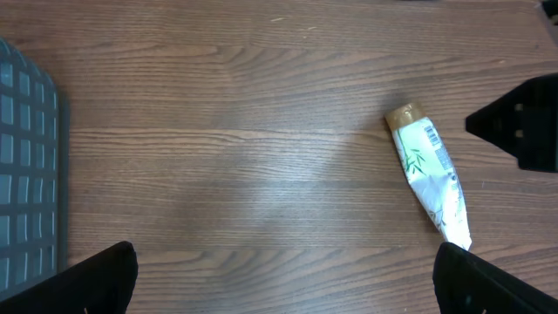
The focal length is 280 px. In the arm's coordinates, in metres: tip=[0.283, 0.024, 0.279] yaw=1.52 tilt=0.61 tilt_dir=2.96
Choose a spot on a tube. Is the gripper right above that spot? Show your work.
Tube: pixel (427, 164)
Where the gripper would land: (259, 215)
Gap right in the picture ≈ 0.215 m
Gap up in the picture ≈ 0.069 m
Picture right, in the arm's axes = (cos(yaw), sin(yaw)) = (cos(1.52), sin(1.52)) = (0.051, 0.999)
Picture up, in the arm's axes = (-sin(yaw), cos(yaw)) = (-0.999, 0.051)
Move = gap right · picture right + gap up · picture up = 0.215 · (0.051, 0.999) + 0.069 · (-0.999, 0.051) = (-0.058, 0.218) m
Target = tip + move = (0.283, 0.024) + (-0.058, 0.218) = (0.225, 0.242) m
Length of the move = √((-0.058)² + 0.218²) = 0.226 m
Lined up (within 0.02 m)? 0.226 ≥ 0.02, so no
